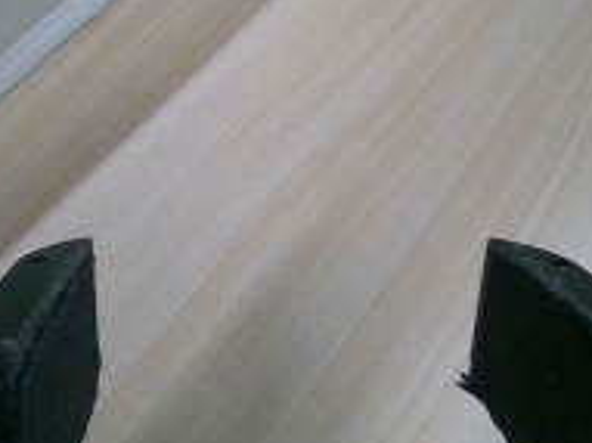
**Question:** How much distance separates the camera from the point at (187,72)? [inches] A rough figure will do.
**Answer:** ~8 inches

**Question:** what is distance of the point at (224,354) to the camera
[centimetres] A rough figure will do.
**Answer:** ~17 centimetres

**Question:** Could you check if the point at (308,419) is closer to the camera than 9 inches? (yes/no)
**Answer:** yes

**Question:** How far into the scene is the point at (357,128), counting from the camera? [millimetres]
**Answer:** ~206 millimetres

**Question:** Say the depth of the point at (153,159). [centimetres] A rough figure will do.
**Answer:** ~19 centimetres

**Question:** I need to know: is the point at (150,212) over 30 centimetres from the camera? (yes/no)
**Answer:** no

